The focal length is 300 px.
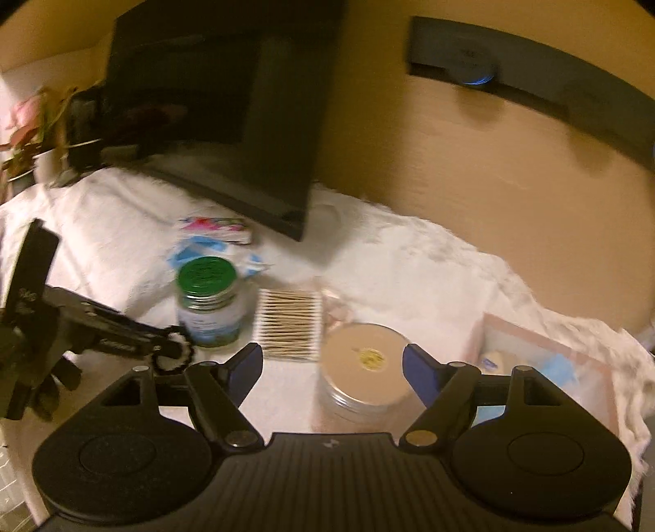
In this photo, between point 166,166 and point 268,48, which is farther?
point 166,166

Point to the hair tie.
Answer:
[176,352]

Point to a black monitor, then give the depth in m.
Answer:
(213, 107), 0.343 m

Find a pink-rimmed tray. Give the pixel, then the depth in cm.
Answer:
(545, 364), 27.7 cm

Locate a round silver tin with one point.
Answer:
[362,368]

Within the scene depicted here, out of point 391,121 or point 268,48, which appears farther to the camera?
point 391,121

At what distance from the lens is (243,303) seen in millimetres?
304

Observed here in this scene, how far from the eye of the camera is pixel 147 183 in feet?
1.682

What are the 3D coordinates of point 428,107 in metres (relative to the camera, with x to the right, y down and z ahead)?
(0.126, -0.219, 0.322)

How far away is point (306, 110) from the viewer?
282mm

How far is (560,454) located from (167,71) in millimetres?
600

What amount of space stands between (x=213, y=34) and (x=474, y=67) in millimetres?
335

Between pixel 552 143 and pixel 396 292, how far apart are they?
27.8 centimetres

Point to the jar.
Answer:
(209, 303)

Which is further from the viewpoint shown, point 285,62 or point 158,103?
point 158,103

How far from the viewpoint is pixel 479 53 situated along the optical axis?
0.238 meters

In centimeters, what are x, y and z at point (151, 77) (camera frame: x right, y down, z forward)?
(-32.8, -37.6, 39.4)

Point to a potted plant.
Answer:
(29,135)

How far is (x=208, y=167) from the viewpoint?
0.392 metres

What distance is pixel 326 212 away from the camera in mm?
407

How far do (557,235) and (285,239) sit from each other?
14.71 inches

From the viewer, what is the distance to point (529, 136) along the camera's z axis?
269 mm

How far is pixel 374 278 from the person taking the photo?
0.383 metres
